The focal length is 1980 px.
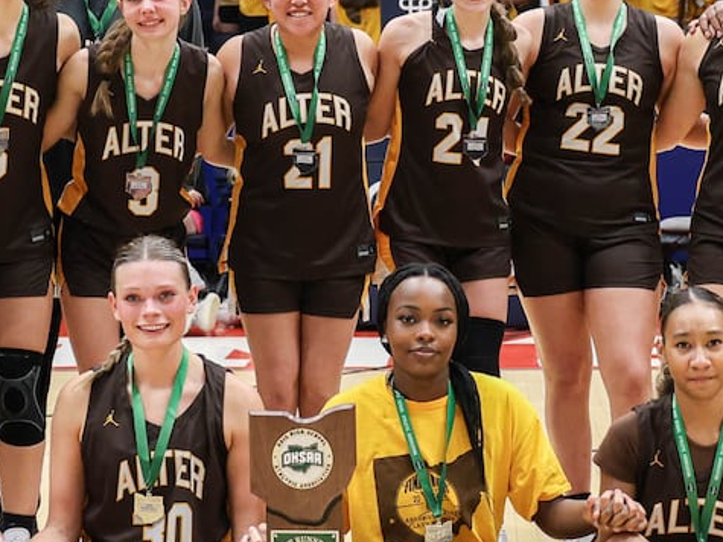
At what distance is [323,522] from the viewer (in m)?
3.66

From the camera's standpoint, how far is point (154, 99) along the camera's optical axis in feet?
15.6

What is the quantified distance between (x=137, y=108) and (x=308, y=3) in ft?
1.58

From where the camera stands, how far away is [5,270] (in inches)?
187

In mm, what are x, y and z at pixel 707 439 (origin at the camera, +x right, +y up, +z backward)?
(713, -347, -4067)

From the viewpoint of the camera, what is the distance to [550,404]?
5.07m

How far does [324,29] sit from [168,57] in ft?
1.28

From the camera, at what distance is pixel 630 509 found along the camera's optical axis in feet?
12.4

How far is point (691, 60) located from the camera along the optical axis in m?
4.90

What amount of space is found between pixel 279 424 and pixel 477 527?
655 mm

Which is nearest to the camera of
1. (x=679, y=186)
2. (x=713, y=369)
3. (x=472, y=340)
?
(x=713, y=369)

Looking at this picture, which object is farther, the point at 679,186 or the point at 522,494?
the point at 679,186

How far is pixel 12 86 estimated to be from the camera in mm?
4670

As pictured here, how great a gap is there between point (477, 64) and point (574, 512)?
50.5 inches

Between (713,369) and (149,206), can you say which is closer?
(713,369)

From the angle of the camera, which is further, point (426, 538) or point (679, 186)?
point (679, 186)

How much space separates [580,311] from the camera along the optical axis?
4947 millimetres

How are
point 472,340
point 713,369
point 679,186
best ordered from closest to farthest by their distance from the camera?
1. point 713,369
2. point 472,340
3. point 679,186

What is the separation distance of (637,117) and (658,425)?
1050 mm

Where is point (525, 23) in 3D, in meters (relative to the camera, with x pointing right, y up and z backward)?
(0.41, 0.62, -4.92)

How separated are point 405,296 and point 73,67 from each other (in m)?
1.19

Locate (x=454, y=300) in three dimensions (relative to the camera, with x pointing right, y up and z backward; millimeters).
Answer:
(193, -62, -4099)

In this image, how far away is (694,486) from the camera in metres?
4.05
